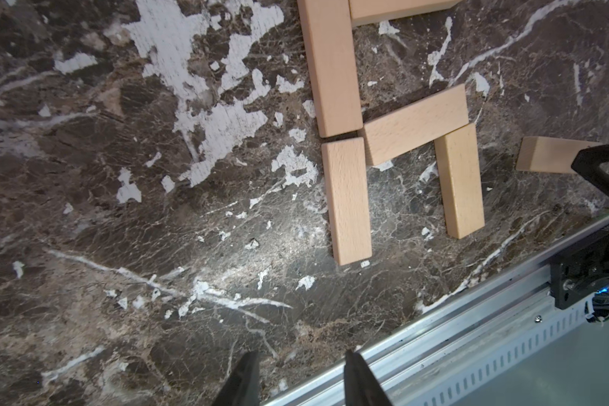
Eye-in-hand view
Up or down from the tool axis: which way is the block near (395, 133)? Up
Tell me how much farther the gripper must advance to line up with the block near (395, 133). About 0.134 meters
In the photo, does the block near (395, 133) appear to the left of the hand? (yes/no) No
